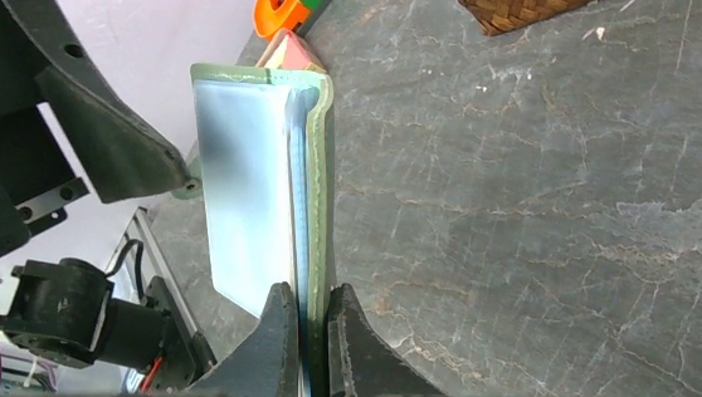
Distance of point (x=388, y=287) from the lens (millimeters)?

About 344 millimeters from the camera.

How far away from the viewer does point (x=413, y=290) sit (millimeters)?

326 millimeters from the camera.

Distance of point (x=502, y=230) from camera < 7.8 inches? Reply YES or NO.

NO

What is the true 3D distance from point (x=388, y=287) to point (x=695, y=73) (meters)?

Around 0.194 meters, point to point.

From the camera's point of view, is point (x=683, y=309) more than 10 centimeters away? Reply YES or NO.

YES

